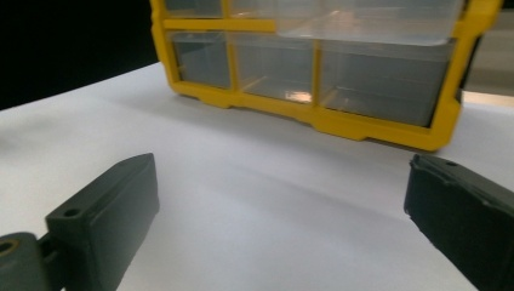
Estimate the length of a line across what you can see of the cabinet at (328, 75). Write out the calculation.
Physical span ≈ 38.9 cm
Edge pixels: (166, 75), (466, 75)
Apparent span = 466 − 166 = 300 px
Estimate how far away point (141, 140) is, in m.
0.327
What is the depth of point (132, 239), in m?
0.076
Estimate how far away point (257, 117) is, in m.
0.354
